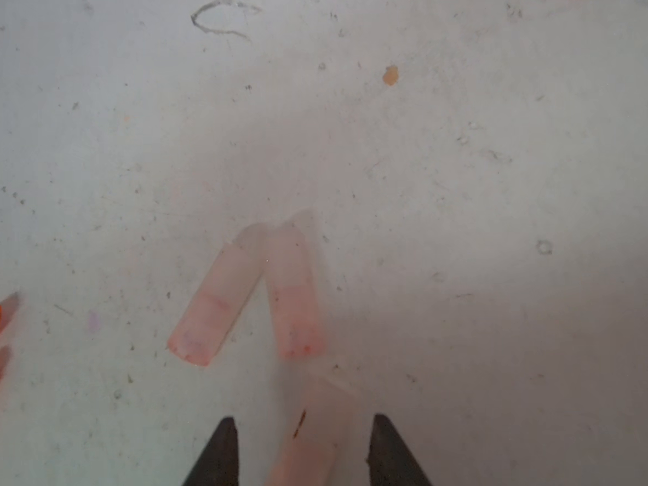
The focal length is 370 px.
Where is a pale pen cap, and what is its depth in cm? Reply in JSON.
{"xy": [299, 473], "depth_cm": 11.2}
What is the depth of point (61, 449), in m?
0.125
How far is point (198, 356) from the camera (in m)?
0.116
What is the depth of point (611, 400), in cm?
10.5
